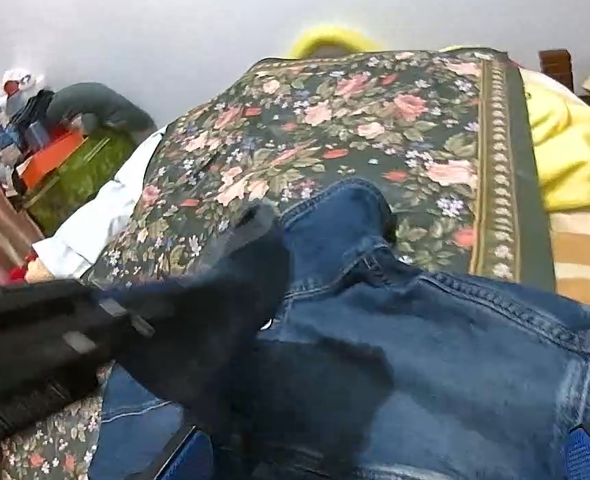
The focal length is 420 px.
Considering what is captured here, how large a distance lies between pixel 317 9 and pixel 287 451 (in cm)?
149.1

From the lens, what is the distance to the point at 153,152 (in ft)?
3.035

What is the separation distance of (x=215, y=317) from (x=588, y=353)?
0.193 metres

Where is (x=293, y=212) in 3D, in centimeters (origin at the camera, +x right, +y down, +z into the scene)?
(-0.2, -2.4, 37.8)

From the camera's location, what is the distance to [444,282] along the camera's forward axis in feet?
0.852

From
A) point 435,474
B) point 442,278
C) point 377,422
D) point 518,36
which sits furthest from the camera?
point 518,36

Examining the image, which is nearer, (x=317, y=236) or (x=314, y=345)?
(x=314, y=345)

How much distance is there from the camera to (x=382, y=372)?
0.259 meters

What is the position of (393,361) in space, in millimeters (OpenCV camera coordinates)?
(63, 78, 258)

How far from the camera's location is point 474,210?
351mm

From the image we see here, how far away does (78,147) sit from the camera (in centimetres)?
162.1

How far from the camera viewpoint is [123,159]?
183.4 cm

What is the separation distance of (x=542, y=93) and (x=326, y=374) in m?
0.442

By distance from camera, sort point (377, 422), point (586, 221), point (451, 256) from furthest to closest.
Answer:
point (586, 221) > point (451, 256) > point (377, 422)

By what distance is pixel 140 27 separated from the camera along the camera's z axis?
60.18 inches

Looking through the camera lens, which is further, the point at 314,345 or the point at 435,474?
the point at 314,345

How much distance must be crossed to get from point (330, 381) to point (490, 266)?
14.2cm

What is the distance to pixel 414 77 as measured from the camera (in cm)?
59.9

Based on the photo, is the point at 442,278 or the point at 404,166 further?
the point at 404,166

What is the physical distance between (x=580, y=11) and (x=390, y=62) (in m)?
1.015

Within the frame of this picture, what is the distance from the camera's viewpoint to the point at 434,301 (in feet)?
0.854

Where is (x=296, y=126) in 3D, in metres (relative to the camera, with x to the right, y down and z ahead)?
(-0.003, -0.201, 0.730)

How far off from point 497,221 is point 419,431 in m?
0.200
